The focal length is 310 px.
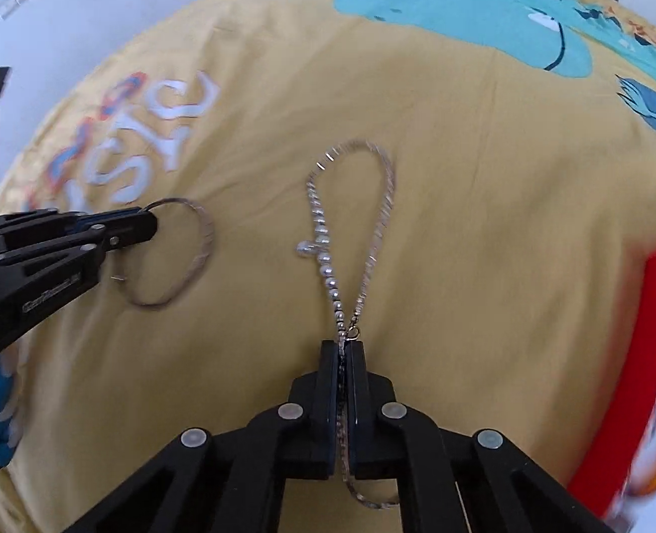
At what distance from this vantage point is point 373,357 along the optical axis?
0.118 meters

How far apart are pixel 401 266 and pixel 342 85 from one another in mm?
142

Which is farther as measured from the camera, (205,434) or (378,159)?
(378,159)

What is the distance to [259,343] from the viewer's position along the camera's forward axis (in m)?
0.128

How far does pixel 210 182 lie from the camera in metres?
0.178

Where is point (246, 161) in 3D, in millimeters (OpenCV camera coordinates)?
(-51, -65, 179)

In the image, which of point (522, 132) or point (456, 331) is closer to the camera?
point (456, 331)

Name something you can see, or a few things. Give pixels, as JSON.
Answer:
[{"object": "chain", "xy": [329, 239]}]

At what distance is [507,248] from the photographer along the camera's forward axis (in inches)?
4.85

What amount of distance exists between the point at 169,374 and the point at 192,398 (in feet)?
0.058

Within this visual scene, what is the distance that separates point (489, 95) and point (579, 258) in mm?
121

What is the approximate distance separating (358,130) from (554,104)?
0.478ft

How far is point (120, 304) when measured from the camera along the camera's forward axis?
0.148 metres

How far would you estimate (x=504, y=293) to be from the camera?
11.6 centimetres

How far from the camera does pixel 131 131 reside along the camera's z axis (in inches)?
8.49

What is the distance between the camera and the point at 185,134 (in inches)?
7.83

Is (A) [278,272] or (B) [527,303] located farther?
(A) [278,272]

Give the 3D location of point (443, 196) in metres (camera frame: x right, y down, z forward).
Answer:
(0.056, -0.034, 0.140)
